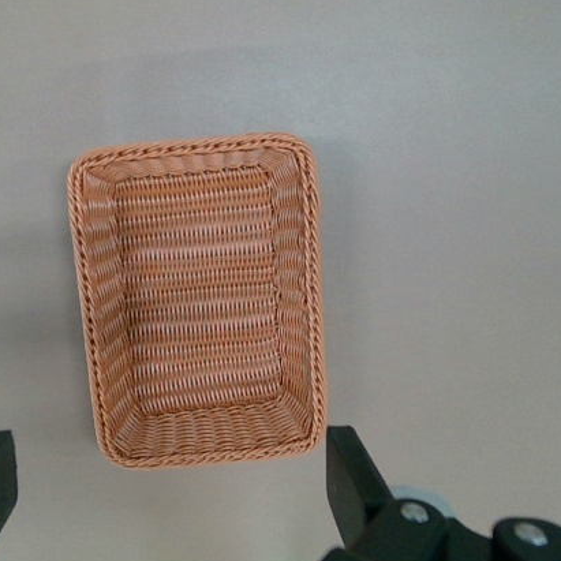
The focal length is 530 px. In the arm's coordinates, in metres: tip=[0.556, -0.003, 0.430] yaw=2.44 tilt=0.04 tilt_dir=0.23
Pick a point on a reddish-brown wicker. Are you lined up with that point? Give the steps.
Reddish-brown wicker: pixel (195, 232)
Spot straight below the gripper: (201, 243)
Offset right in the picture ~ -0.006 m
Offset up in the picture ~ 0.012 m
Picture right, in the arm's axes = (cos(yaw), sin(yaw)) = (cos(2.44), sin(2.44)) = (-0.764, 0.645)
Picture up, in the arm's axes = (-sin(yaw), cos(yaw)) = (-0.645, -0.764)
Move = offset right * picture right + offset up * picture up = -0.006 * (-0.764, 0.645) + 0.012 * (-0.645, -0.764) = (-0.003, -0.013) m
Goal = tip + move = (0.556, -0.003) + (-0.003, -0.013) = (0.553, -0.016) m
Length of the move = sqrt((-0.003)**2 + (-0.013)**2) = 0.013 m
Lined up (within 0.02 m)? 0.013 < 0.02, so yes
